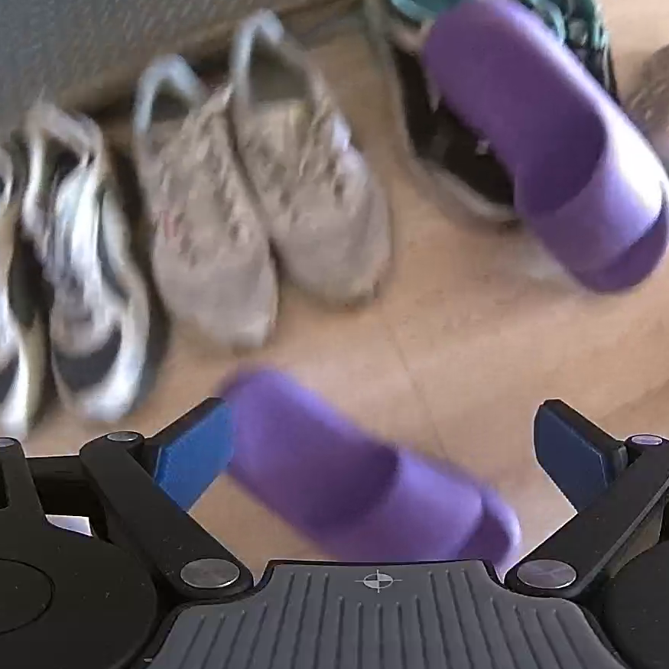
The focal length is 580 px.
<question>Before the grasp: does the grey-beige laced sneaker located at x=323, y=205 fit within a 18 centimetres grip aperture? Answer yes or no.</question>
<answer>yes</answer>
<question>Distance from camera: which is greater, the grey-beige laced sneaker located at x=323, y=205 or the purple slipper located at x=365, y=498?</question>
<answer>the grey-beige laced sneaker</answer>
